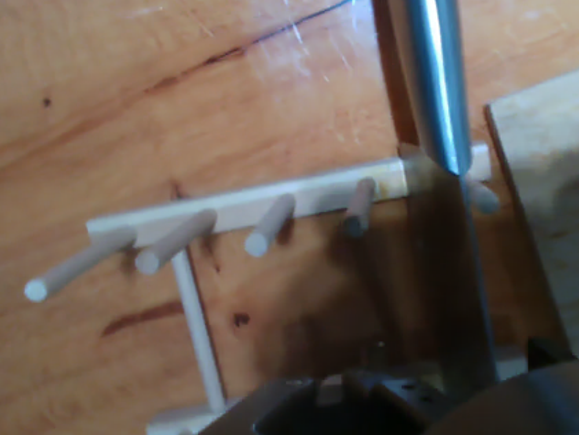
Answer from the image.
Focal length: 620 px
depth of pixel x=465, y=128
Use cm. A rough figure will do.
Estimated at 23cm.
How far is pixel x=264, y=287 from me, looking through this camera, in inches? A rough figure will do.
Roughly 14in.
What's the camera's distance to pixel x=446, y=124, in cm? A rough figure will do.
Around 23cm.
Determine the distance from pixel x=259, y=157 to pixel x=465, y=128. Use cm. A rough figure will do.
Estimated: 14cm.
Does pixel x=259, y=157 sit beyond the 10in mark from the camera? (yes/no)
Yes.
